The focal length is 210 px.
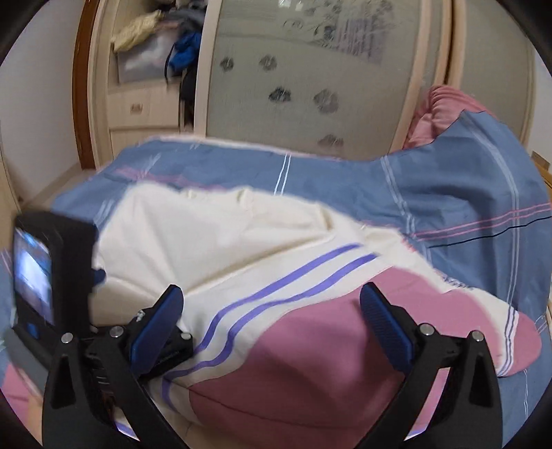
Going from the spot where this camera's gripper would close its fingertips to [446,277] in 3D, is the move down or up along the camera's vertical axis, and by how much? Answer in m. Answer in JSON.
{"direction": "down", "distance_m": 0.055}

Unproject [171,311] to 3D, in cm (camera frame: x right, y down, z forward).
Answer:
(-5.1, 4.2, 9.1)

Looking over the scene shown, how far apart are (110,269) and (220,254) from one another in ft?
0.427

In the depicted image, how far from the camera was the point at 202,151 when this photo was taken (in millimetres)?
513

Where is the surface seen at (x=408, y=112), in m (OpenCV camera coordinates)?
(0.507, -0.425, 0.596)

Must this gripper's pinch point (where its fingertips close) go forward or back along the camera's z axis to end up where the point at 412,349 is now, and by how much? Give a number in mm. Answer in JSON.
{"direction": "back", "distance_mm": 72}

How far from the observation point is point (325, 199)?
0.419m

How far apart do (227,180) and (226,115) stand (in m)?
0.420

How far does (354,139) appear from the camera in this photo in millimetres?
707

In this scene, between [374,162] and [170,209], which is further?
[374,162]

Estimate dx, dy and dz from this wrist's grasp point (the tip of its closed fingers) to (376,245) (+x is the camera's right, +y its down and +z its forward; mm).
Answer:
(142, -9, 141)

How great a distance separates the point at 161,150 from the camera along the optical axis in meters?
0.504

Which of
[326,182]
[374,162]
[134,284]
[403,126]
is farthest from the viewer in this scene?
[403,126]

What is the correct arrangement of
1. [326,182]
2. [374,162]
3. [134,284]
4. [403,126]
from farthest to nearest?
[403,126] > [374,162] > [326,182] > [134,284]

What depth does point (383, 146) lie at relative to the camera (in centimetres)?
70.9

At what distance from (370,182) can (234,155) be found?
368 millimetres

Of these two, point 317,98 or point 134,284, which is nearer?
point 134,284

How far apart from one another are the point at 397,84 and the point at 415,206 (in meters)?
0.502

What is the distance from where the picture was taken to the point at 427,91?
1.685ft

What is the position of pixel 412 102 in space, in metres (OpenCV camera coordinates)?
(0.519, -0.461, 0.566)

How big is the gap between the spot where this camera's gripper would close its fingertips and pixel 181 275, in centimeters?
10.6

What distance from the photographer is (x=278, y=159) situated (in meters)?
0.585

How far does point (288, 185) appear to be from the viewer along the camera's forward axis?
43.6cm

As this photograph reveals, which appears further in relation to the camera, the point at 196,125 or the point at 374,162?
the point at 196,125

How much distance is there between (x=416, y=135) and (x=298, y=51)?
1.576 feet

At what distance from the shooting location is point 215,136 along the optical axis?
732mm
